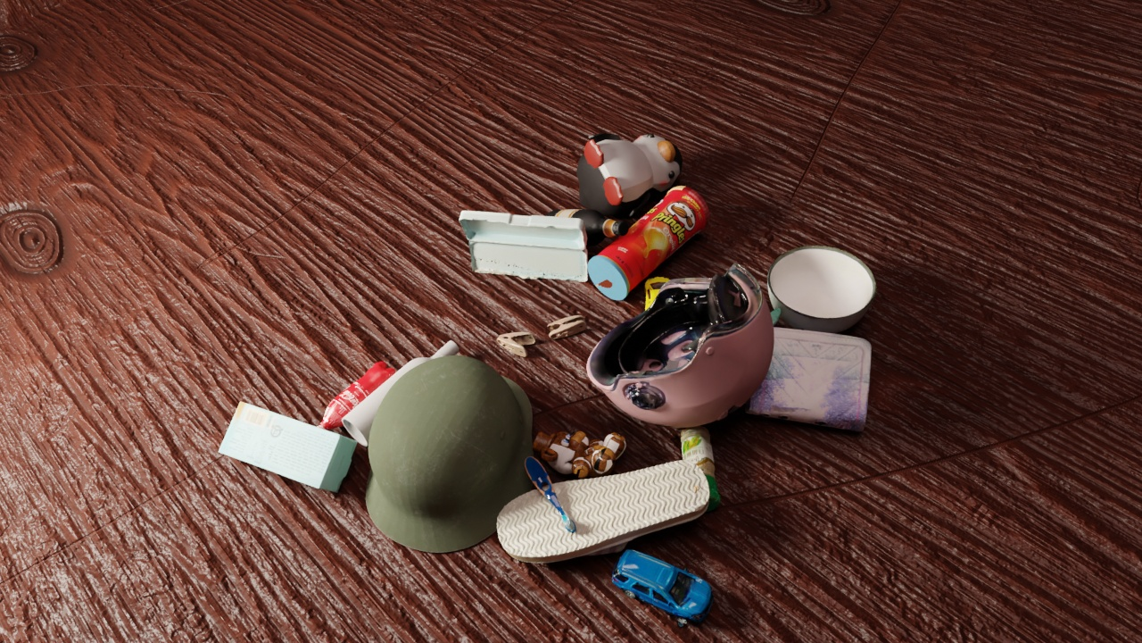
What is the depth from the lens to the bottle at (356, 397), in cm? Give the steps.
Edge pixels: (386, 362), (322, 427)
Actual size across the line of sight ≈ 13.1 cm
Size in the image = √((386 − 322)² + (427 − 362)²) = 91 px
Focal length ≈ 820 px
Depth = focal length × actual size ÷ size in the image = 820 × 13.1 ÷ 91 = 118.0 cm
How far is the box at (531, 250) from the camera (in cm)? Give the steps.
Edge pixels: (468, 242), (586, 251)
Actual size across the line of sight ≈ 19.0 cm
Size in the image = √((586 − 468)² + (251 − 242)²) = 118 px
Depth = focal length × actual size ÷ size in the image = 820 × 19.0 ÷ 118 = 132.0 cm
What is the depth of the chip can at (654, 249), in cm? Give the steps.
Edge pixels: (596, 288), (700, 195)
Actual size across the line of sight ≈ 22.5 cm
Size in the image = √((700 − 596)² + (288 − 195)²) = 140 px
Depth = focal length × actual size ÷ size in the image = 820 × 22.5 ÷ 140 = 131.8 cm
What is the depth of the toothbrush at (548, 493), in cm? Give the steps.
Edge pixels: (526, 457), (576, 531)
Actual size across the line of sight ≈ 10.9 cm
Size in the image = √((576 − 526)² + (531 − 457)²) = 89 px
Depth = focal length × actual size ÷ size in the image = 820 × 10.9 ÷ 89 = 100.4 cm
